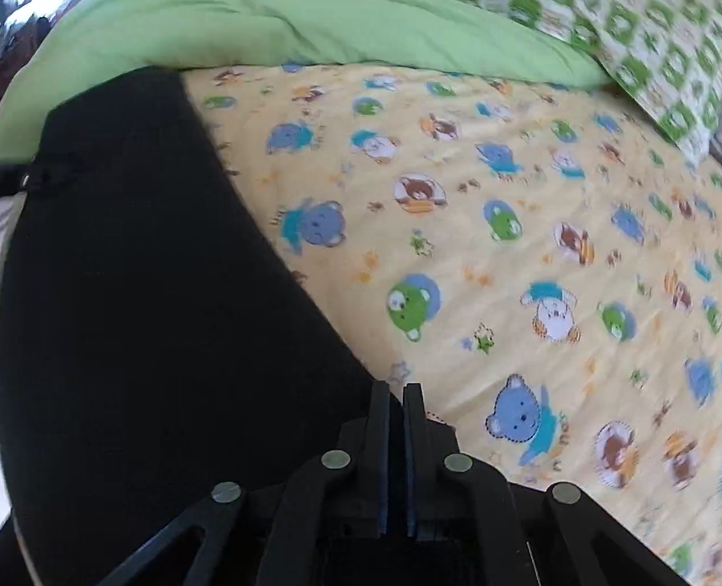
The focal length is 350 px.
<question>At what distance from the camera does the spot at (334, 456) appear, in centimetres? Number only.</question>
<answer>7.3</answer>
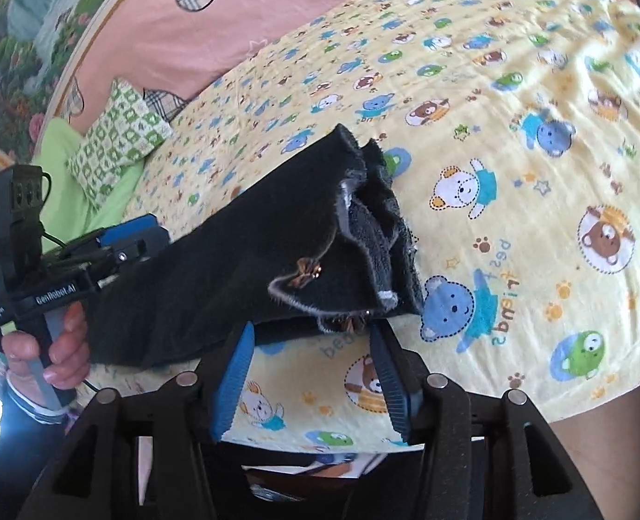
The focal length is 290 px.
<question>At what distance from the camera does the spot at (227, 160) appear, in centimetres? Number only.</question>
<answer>37.5</answer>
